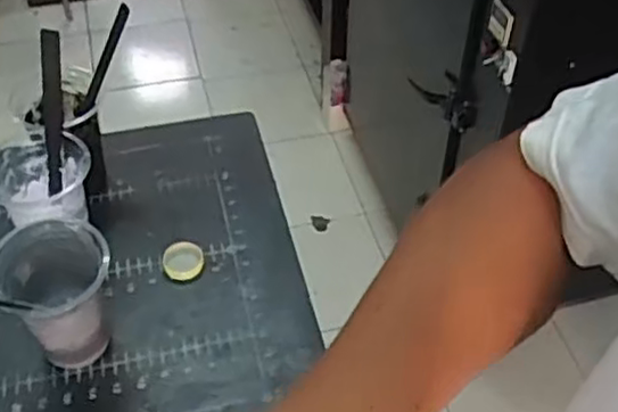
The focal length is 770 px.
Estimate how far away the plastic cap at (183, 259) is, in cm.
73.6
